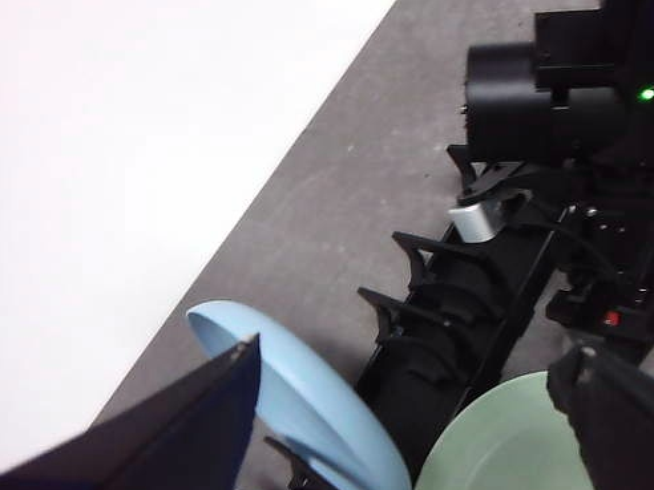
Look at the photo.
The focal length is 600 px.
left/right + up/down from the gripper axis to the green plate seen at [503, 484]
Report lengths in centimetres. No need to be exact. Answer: right by 6 cm, then down by 24 cm
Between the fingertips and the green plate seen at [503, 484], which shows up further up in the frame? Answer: the fingertips
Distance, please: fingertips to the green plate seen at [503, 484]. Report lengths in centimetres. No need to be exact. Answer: 34 cm
